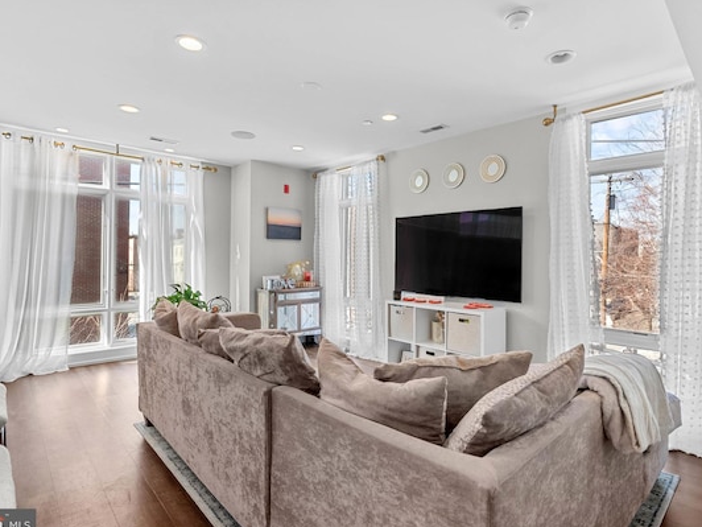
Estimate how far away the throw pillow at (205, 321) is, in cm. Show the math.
Endpoints: (177, 307), (234, 326)
Real size: about 34.7 cm
Size in pixels = sqrt((234 - 177)^2 + (326 - 307)^2) = 60 px
Focal length: about 420 px
Depth = focal length * real size / size in pixels = 420 * 34.7 / 60 = 242.9 cm
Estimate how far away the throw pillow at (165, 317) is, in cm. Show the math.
Endpoints: (162, 298), (166, 332)
Real size: about 22.4 cm
Size in pixels = sqrt((166 - 162)^2 + (332 - 298)^2) = 34 px
Depth = focal length * real size / size in pixels = 420 * 22.4 / 34 = 276.7 cm
